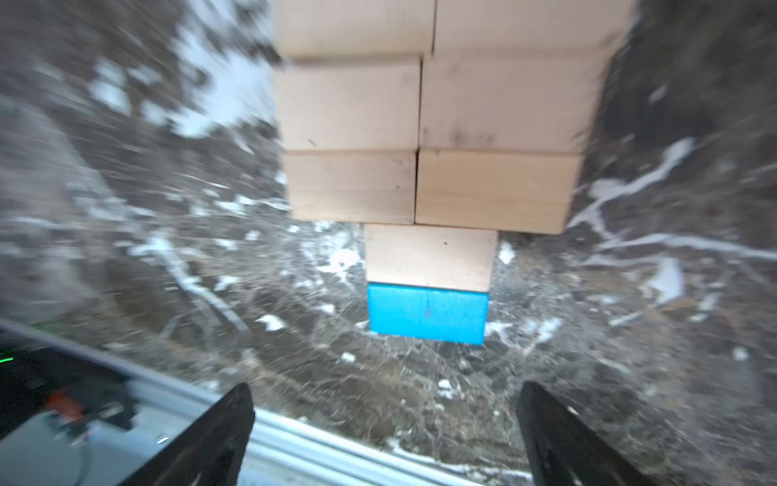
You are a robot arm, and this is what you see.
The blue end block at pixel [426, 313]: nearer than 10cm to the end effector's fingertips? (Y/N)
Y

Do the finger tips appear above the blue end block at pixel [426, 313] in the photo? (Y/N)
N

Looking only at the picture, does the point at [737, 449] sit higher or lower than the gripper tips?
lower

